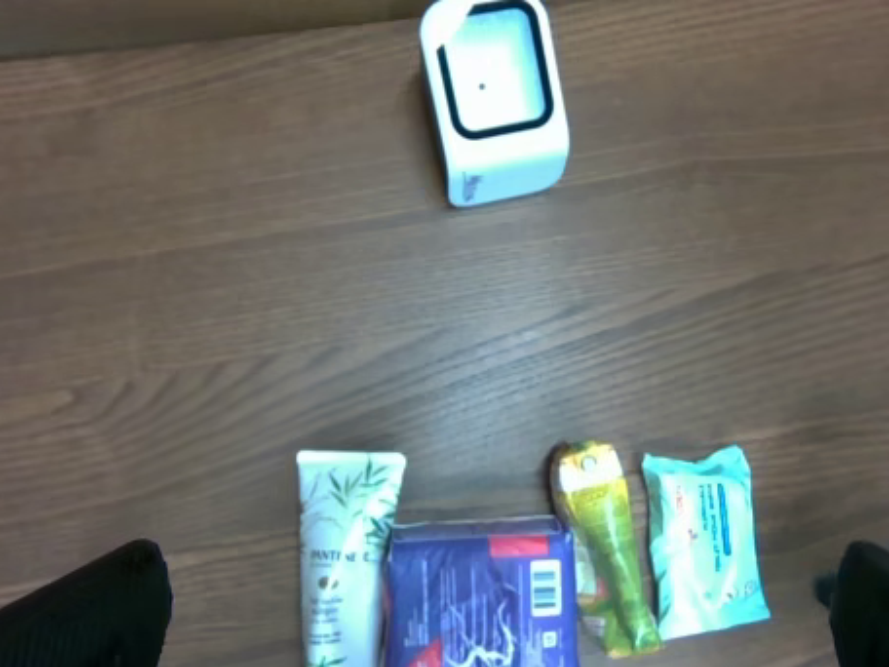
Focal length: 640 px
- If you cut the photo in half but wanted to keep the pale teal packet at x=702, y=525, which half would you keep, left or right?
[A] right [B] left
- [A] right
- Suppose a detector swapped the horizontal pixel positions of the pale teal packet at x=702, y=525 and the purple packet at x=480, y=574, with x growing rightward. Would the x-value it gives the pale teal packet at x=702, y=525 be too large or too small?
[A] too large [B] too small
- [B] too small
